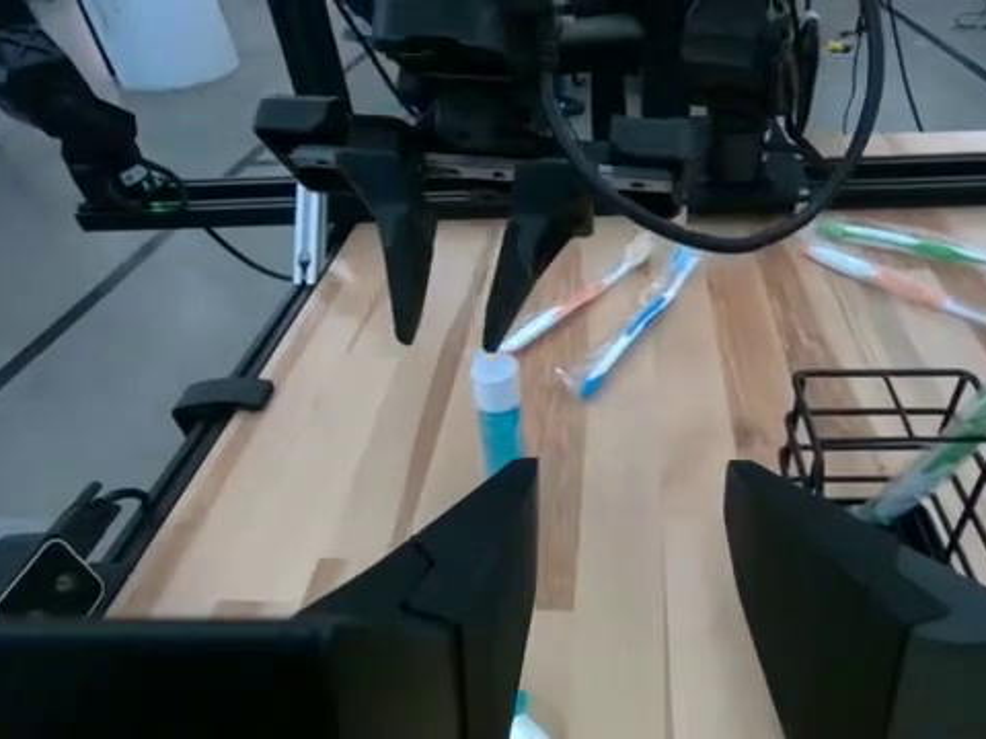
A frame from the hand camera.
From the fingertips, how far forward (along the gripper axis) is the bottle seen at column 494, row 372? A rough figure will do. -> Approximately 19 centimeters.
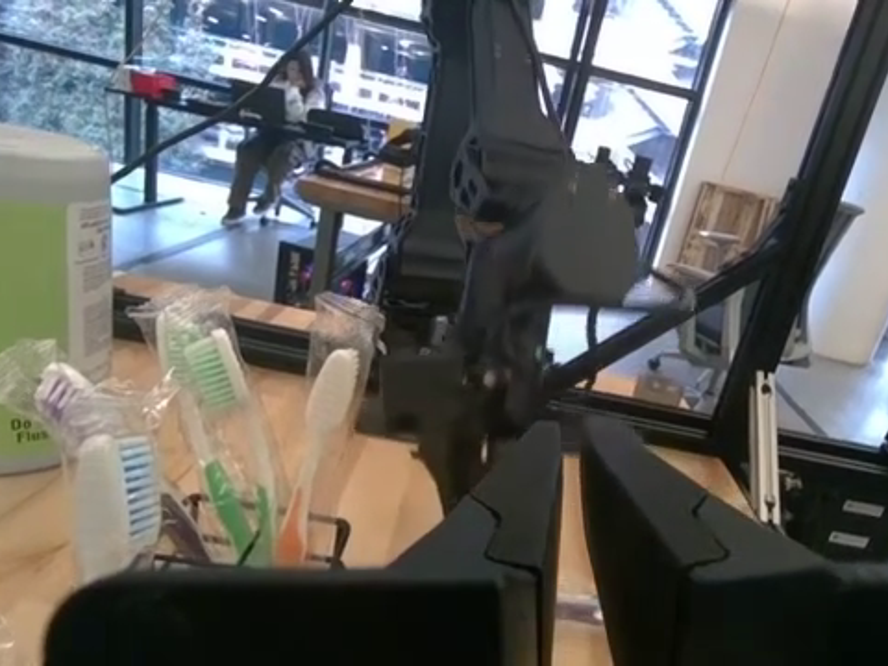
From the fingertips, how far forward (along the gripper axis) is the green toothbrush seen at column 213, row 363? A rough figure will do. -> Approximately 11 centimeters.
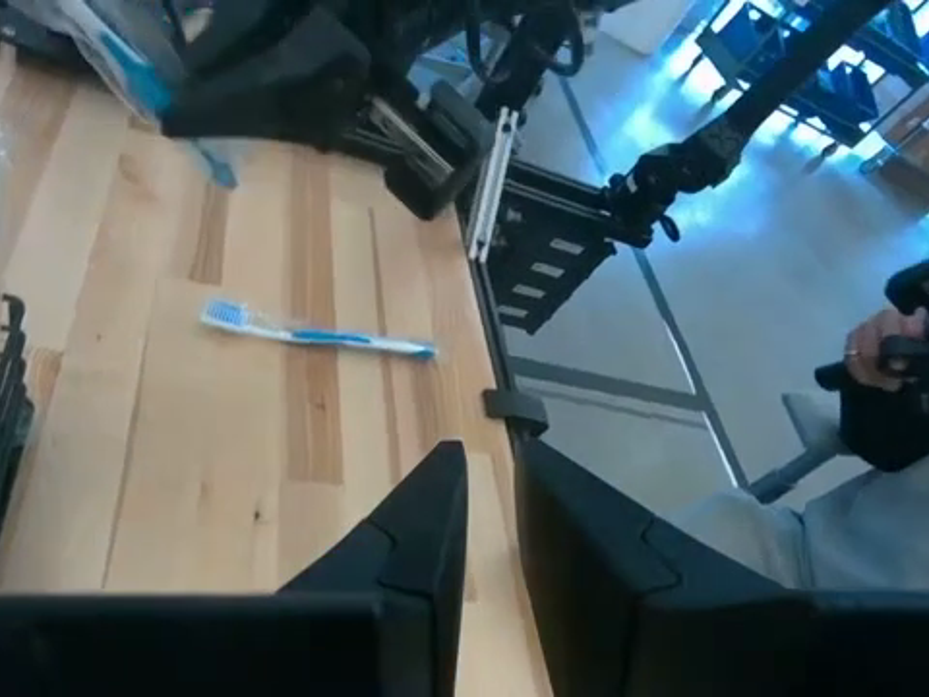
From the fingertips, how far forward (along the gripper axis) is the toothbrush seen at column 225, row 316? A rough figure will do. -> Approximately 33 centimeters.
